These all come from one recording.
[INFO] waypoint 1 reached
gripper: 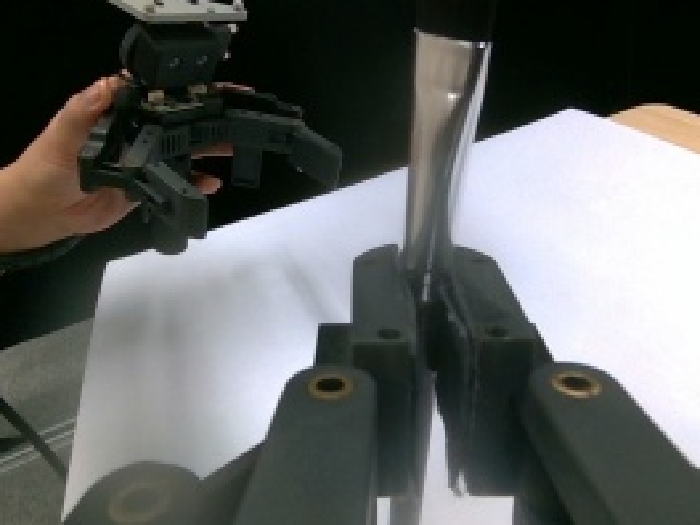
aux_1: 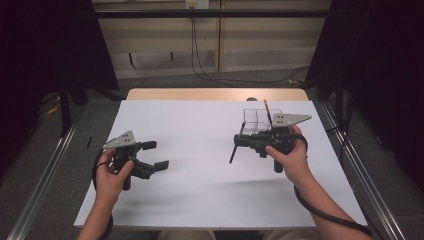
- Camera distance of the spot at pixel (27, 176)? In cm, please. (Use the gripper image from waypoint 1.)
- 36.7 centimeters.
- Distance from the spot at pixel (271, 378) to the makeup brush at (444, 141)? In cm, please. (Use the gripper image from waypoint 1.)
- 29.5 centimeters.
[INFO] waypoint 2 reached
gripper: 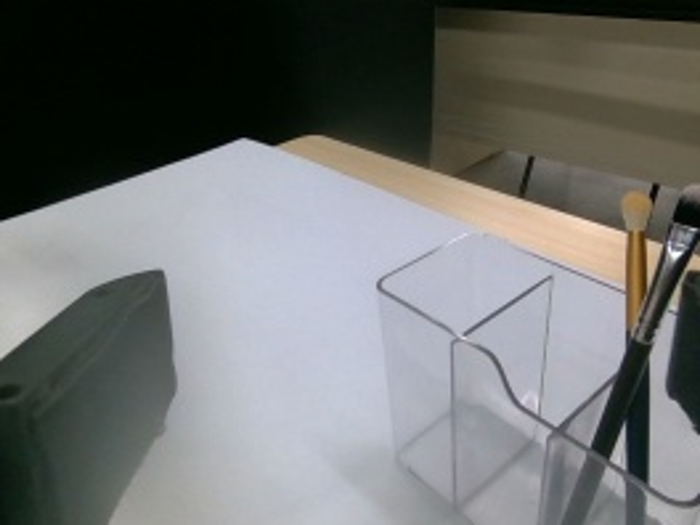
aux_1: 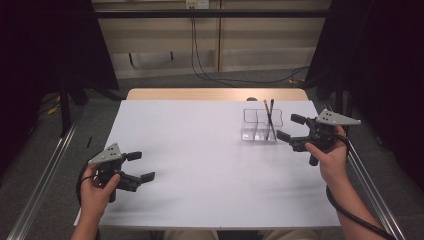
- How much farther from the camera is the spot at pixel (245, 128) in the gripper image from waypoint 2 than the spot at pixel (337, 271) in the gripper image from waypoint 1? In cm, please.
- 74.6 centimeters.
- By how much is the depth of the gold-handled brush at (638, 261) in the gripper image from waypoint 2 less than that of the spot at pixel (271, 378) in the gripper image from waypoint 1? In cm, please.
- 16.3 centimeters.
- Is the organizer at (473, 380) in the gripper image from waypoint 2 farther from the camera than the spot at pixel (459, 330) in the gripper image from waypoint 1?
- Yes.
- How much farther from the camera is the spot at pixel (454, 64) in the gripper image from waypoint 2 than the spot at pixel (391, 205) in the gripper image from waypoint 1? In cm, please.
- 121.7 centimeters.
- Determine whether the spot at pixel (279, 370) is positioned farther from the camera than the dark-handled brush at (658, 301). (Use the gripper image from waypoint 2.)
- Yes.
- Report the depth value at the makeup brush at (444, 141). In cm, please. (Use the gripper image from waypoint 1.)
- 8.4 centimeters.
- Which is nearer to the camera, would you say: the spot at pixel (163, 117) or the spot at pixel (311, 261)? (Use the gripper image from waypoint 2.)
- The spot at pixel (311, 261).
